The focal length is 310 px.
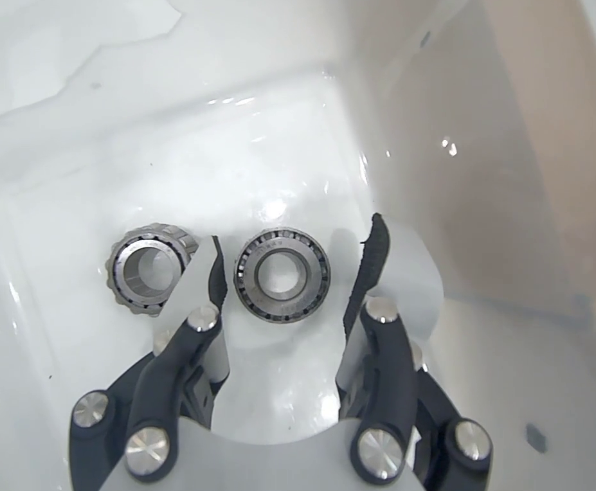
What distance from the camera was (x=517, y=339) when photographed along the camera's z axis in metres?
0.091

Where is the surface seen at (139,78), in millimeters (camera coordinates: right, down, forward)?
(-69, -73, 125)

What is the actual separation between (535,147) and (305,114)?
9.1 cm

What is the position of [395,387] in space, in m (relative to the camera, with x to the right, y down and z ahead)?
(0.021, 0.031, 0.069)

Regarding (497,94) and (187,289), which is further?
(187,289)

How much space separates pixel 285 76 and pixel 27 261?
0.454 feet

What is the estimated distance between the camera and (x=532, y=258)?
77 mm

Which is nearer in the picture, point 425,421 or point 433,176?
point 425,421

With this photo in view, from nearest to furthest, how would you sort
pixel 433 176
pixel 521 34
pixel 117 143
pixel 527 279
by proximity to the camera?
1. pixel 521 34
2. pixel 527 279
3. pixel 433 176
4. pixel 117 143

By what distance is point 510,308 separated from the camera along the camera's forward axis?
3.55 inches

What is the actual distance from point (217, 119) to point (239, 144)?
14mm

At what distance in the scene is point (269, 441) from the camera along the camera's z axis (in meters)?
0.138

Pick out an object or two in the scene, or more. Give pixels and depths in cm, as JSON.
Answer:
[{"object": "white bin", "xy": [519, 107], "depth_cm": 6.6}]

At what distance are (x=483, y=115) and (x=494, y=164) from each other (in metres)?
0.012

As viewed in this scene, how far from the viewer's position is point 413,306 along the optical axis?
0.300 feet

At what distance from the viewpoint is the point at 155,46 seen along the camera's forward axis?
12.6 cm

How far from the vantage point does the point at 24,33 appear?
12.0 cm

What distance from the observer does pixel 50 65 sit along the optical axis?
0.122 meters
